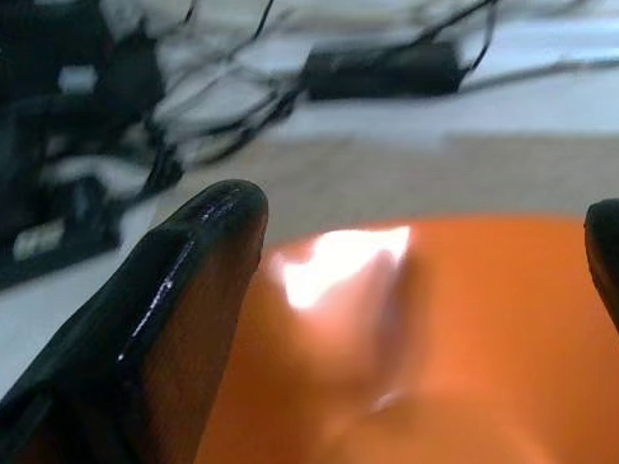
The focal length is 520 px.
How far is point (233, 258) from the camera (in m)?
0.085
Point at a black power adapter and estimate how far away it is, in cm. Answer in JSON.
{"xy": [393, 71], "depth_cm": 43.8}
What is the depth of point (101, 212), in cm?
32.0
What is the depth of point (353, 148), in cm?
38.9
